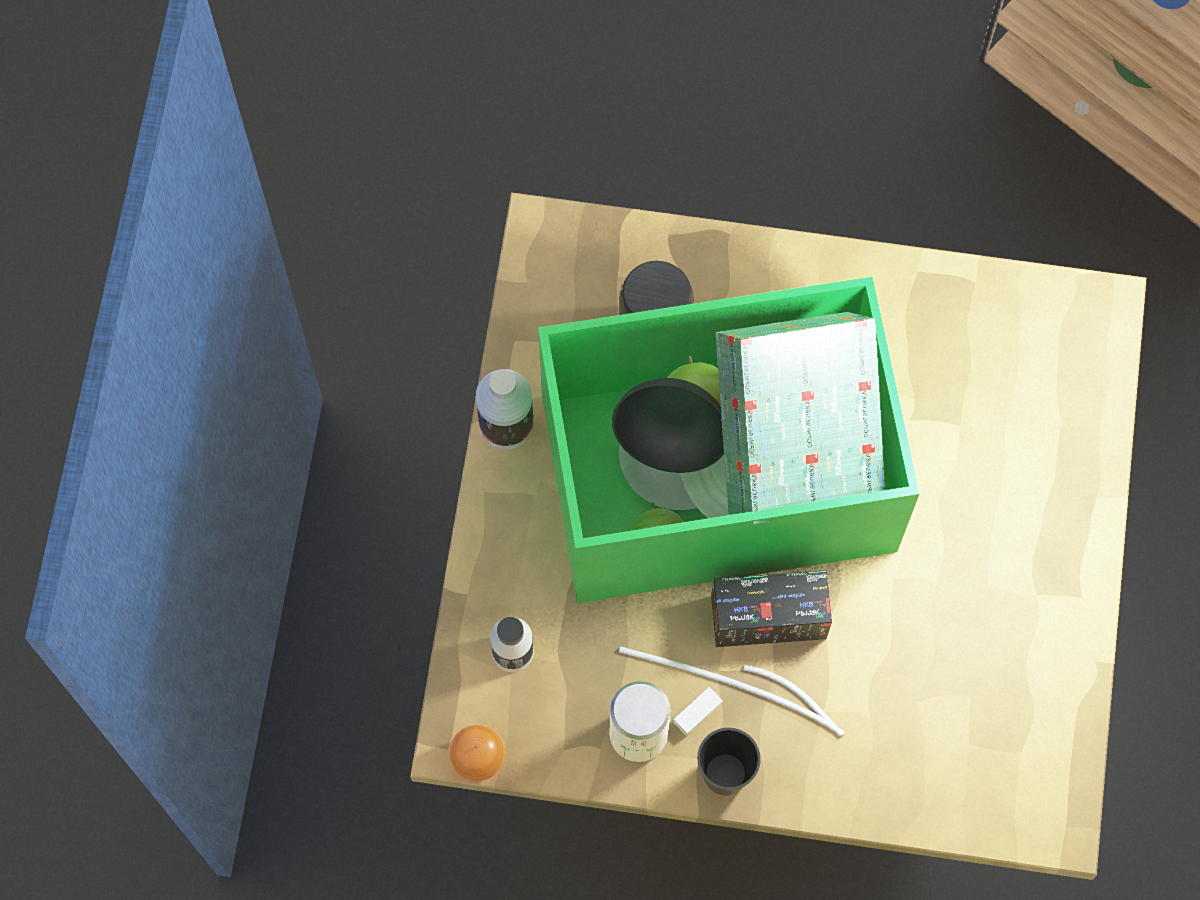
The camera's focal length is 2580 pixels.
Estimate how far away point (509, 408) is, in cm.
294.9
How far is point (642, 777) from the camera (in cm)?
292.4
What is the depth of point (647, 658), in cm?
296.4
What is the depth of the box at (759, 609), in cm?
291.4
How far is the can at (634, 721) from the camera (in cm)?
284.7
